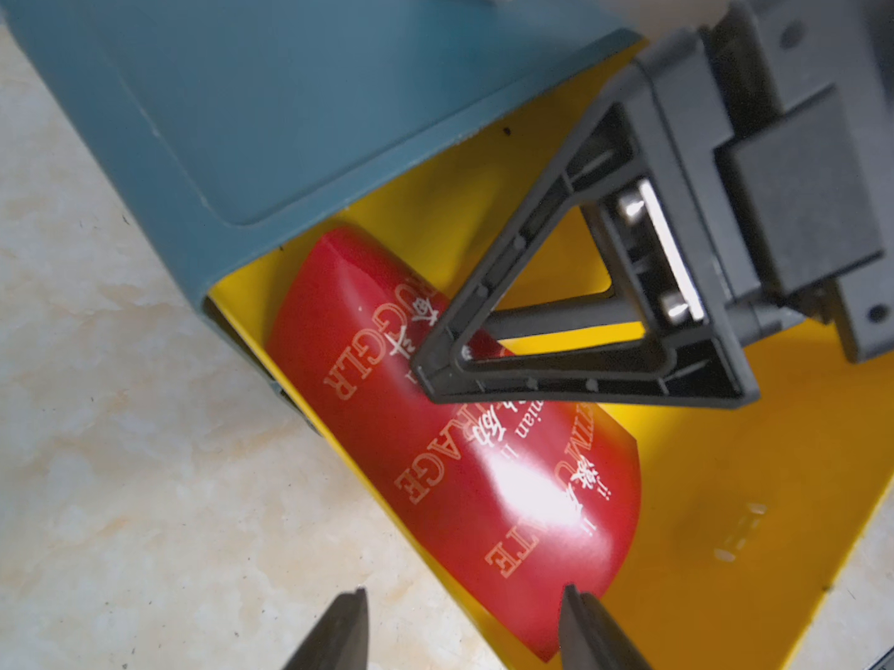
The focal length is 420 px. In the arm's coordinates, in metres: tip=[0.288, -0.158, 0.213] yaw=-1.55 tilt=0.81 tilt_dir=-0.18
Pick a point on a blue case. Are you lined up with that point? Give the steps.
Blue case: pixel (324, 98)
Where the gripper would land if it went straight down: (393, 545)
Gap right in the image ≈ -0.037 m
Gap up in the image ≈ 0.112 m
Image right, in the arm's axes = (cos(yaw), sin(yaw)) = (cos(-1.55), sin(-1.55)) = (0.021, -1.000)
Image up, in the arm's axes = (-sin(yaw), cos(yaw)) = (1.000, 0.021)
Move = gap right × image right + gap up × image up = -0.037 × (0.021, -1.000) + 0.112 × (1.000, 0.021) = (0.111, 0.039) m
New position = tip + move = (0.288, -0.158) + (0.111, 0.039) = (0.399, -0.119) m
Distance to move = √(0.111² + 0.039²) = 0.118 m
Lined up (within 0.02 m)? 0.118 ≥ 0.02, so no
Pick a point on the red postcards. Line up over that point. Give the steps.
Red postcards: pixel (422, 476)
Where the gripper would land if it went straight down: (393, 545)
Gap right in the image ≈ -0.003 m
Gap up in the image ≈ 0.029 m
Image right, in the arm's axes = (cos(yaw), sin(yaw)) = (cos(-1.55), sin(-1.55)) = (0.021, -1.000)
Image up, in the arm's axes = (-sin(yaw), cos(yaw)) = (1.000, 0.021)
Move = gap right × image right + gap up × image up = -0.003 × (0.021, -1.000) + 0.029 × (1.000, 0.021) = (0.029, 0.004) m
New position = tip + move = (0.288, -0.158) + (0.029, 0.004) = (0.317, -0.154) m
Distance to move = √(0.029² + 0.004²) = 0.029 m
Lined up to begin with (within 0.02 m)? 0.029 ≥ 0.02, so no
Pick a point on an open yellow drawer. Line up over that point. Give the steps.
Open yellow drawer: pixel (814, 488)
Where the gripper would land if it went straight down: (393, 545)
Gap right in the image ≈ 0.133 m
Gap up in the image ≈ 0.026 m
Image right, in the arm's axes = (cos(yaw), sin(yaw)) = (cos(-1.55), sin(-1.55)) = (0.021, -1.000)
Image up, in the arm's axes = (-sin(yaw), cos(yaw)) = (1.000, 0.021)
Move = gap right × image right + gap up × image up = 0.133 × (0.021, -1.000) + 0.026 × (1.000, 0.021) = (0.029, -0.132) m
New position = tip + move = (0.288, -0.158) + (0.029, -0.132) = (0.317, -0.290) m
Distance to move = √(0.029² + (-0.132)²) = 0.135 m
Lined up to begin with (within 0.02 m)? 0.135 ≥ 0.02, so no
